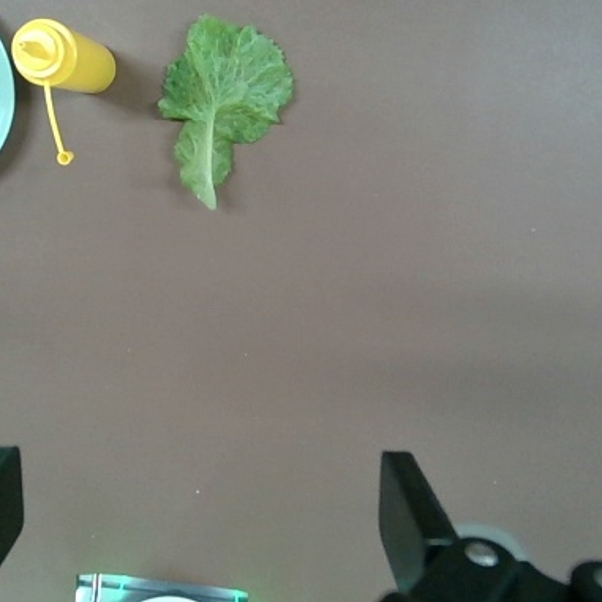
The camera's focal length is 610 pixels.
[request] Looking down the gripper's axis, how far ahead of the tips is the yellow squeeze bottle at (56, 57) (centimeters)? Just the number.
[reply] 29.4
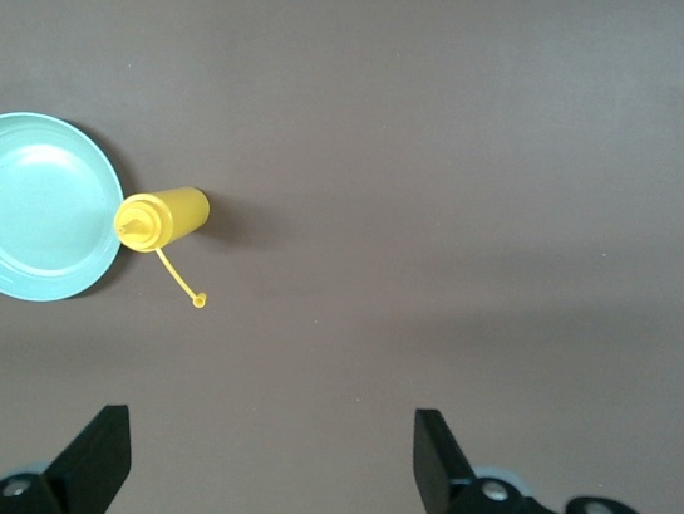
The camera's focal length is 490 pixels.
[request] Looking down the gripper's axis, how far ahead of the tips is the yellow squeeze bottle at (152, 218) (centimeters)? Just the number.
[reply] 22.7
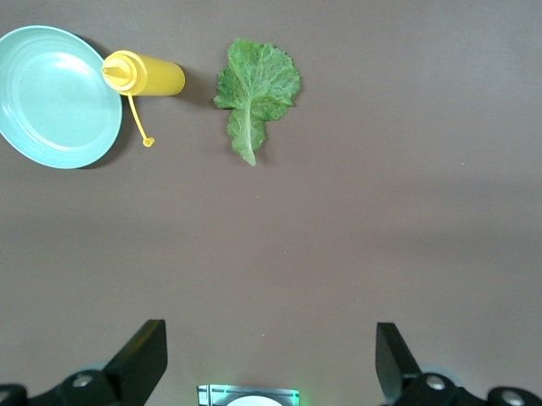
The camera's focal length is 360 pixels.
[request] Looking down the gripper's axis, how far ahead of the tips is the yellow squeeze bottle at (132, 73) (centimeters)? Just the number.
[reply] 24.1
